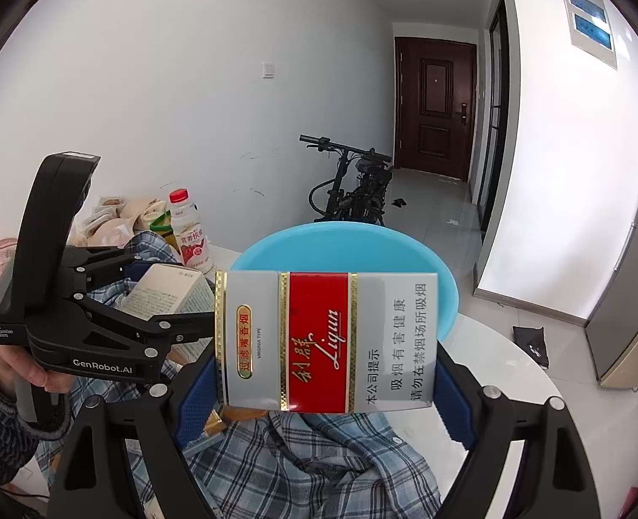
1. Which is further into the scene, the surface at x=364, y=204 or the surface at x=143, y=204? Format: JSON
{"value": "surface at x=364, y=204"}
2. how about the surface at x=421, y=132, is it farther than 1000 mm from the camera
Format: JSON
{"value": true}
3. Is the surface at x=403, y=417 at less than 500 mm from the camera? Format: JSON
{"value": true}
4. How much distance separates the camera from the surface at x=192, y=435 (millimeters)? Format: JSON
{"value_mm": 62}
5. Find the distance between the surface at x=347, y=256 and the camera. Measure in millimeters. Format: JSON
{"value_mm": 453}
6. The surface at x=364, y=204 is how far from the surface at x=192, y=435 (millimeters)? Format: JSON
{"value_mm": 1821}
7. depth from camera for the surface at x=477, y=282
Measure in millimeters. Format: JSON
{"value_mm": 1443}
